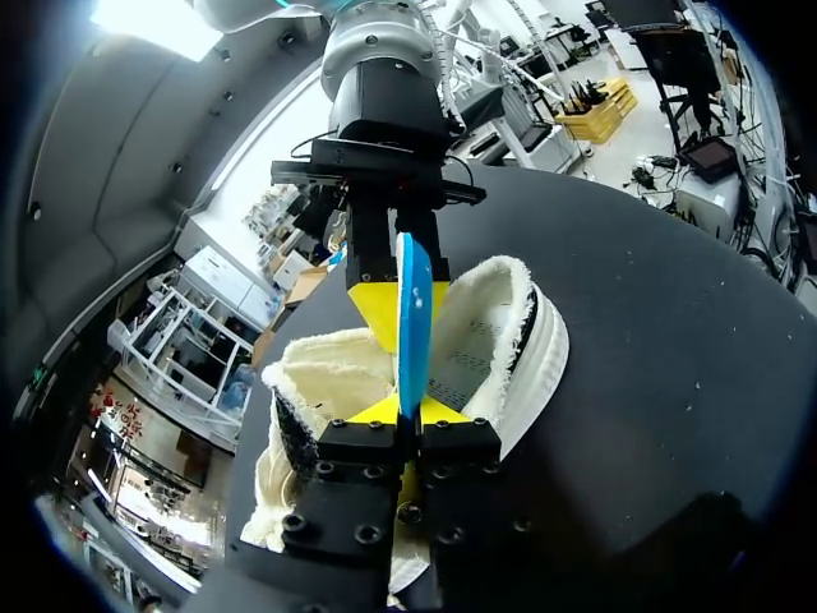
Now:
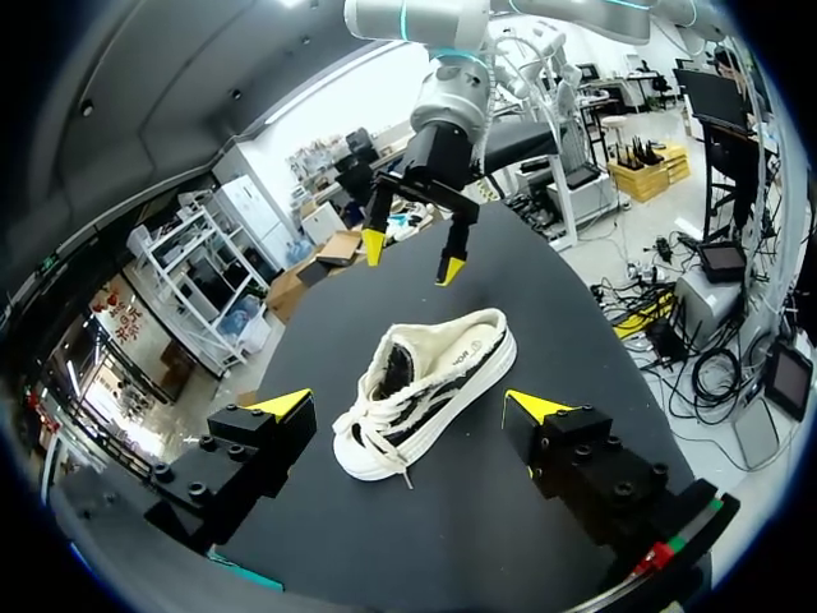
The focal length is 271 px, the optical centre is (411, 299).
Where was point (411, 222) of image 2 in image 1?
hidden
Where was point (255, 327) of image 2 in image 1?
hidden
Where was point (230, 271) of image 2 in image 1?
[216, 345]
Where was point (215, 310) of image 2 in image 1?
[211, 389]
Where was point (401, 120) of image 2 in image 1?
hidden
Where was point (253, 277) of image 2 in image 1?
[240, 345]
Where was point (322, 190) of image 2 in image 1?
[285, 241]
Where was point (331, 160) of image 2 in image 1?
[285, 208]
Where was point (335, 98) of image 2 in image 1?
[272, 146]
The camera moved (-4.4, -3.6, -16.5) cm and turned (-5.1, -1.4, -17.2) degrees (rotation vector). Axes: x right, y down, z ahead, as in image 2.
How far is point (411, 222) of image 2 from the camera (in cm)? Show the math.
In image 1: hidden, so can't triangulate
Estimated depth ≈ 138.3 cm
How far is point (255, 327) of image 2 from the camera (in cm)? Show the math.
In image 1: hidden, so can't triangulate
Estimated depth ≈ 277.4 cm
